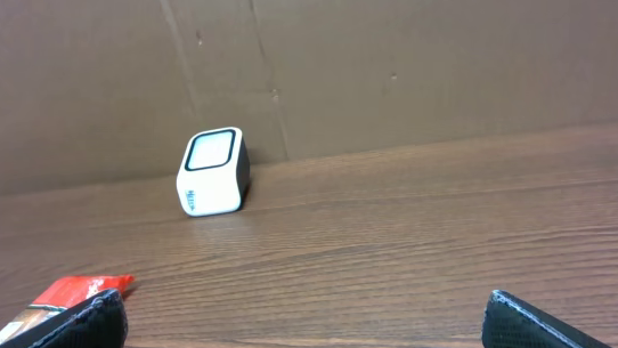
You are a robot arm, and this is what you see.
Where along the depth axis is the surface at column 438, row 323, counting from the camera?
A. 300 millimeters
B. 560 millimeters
A. 300 millimeters
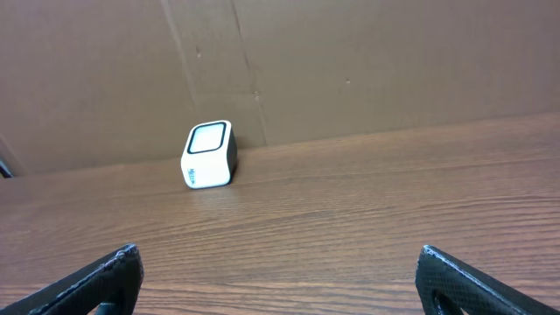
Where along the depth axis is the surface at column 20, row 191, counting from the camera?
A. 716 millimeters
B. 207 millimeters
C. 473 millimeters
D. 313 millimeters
A. 716 millimeters
